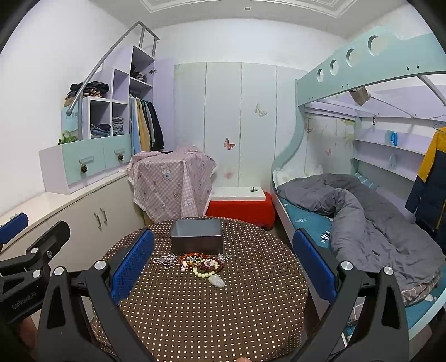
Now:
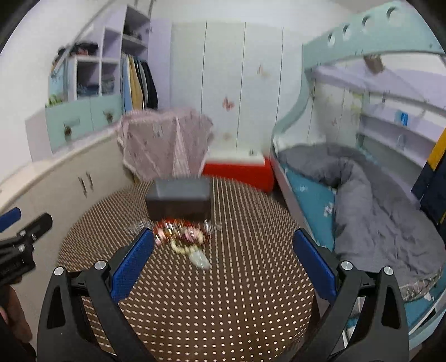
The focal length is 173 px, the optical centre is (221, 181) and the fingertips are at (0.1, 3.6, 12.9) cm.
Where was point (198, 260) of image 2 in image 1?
[215, 282]
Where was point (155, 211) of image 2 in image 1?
[177, 246]
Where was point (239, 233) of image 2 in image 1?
[246, 261]
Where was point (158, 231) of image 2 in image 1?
[182, 262]
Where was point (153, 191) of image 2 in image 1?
[174, 230]
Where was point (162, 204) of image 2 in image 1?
[182, 240]
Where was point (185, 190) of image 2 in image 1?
[199, 227]
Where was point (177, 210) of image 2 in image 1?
[195, 244]
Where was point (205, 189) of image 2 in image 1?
[217, 226]
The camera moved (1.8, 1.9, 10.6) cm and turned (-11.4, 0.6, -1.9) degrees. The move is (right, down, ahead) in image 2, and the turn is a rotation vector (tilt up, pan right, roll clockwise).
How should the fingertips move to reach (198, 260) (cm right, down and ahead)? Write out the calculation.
Same point in image 1: (215, 282)
Lens distortion: too large to triangulate
Depth ≈ 27.1 cm
Right of the camera ≈ -4.0 cm
Down from the camera ≈ 13.6 cm
From the fingertips = (right, down, depth) - fingertips = (-4.0, 13.6, 27.1) - (0.1, 3.6, 12.9) = (-4.1, 10.0, 14.2) cm
Would closing now pinch that exact spot? no
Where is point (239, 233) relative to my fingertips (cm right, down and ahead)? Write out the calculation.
Same point in image 1: (246, 261)
Lens distortion: too large to triangulate
Depth ≈ 34.3 cm
Right of the camera ≈ 3.7 cm
Down from the camera ≈ 10.7 cm
From the fingertips = (right, down, depth) - fingertips = (3.7, 10.7, 34.3) - (0.1, 3.6, 12.9) = (3.6, 7.1, 21.4) cm
Would closing now pinch that exact spot? no
